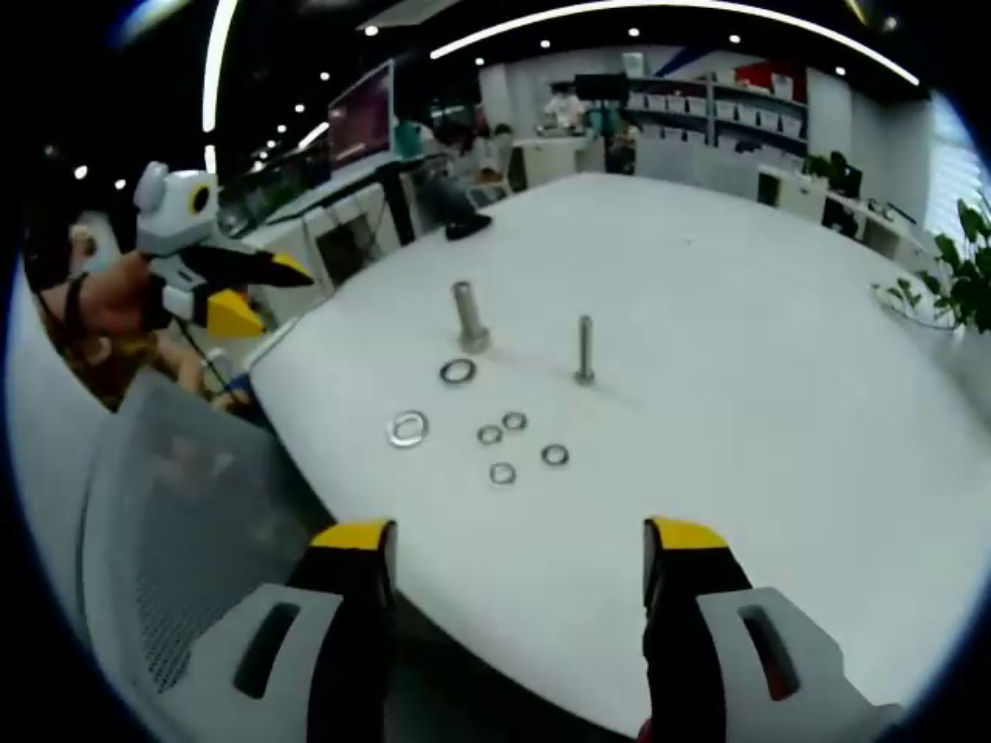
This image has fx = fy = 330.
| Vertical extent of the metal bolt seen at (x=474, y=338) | 7cm. |
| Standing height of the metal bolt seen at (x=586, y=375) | 6cm. |
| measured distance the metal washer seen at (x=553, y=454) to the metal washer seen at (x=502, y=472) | 4cm. |
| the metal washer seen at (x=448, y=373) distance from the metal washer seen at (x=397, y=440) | 8cm. |
